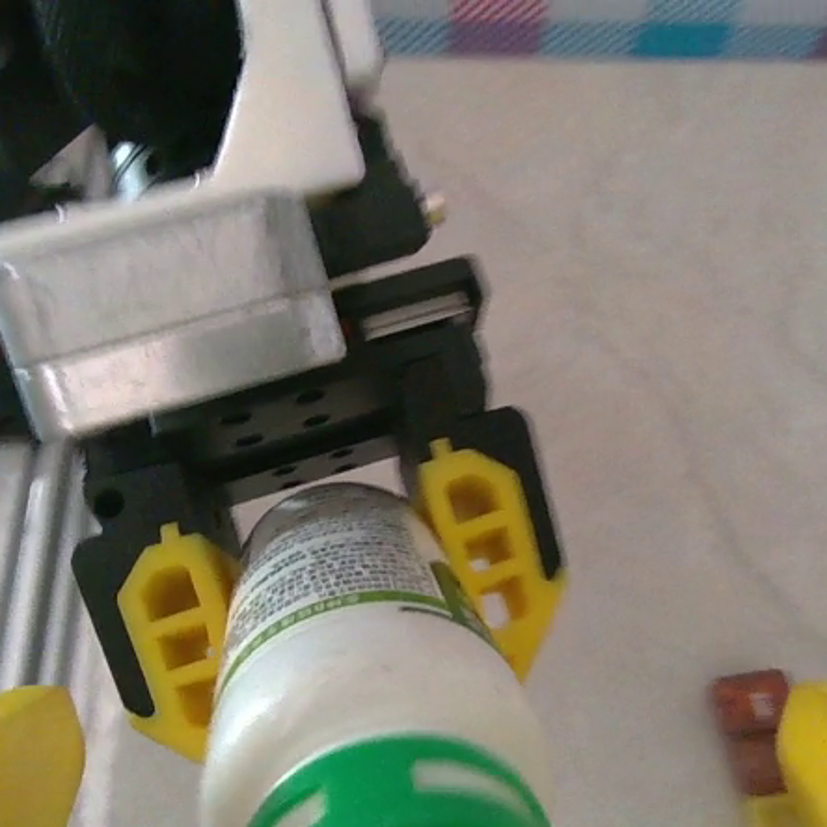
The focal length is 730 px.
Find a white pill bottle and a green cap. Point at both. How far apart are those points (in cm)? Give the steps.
White pill bottle: at (379, 749), depth: about 8.3 cm
Green cap: at (412, 814), depth: about 7.3 cm
Gap in the image plane: about 0.5 cm
Depth gap = 8.3 - 7.3 = 1.0 cm
Distance = sqrt(gap in the image plane^2 + depth gap^2) = sqrt(0.5^2 + 1.0^2) = 1.1 cm
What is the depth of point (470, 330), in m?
0.158
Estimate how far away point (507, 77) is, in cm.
59.5
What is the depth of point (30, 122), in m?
0.201
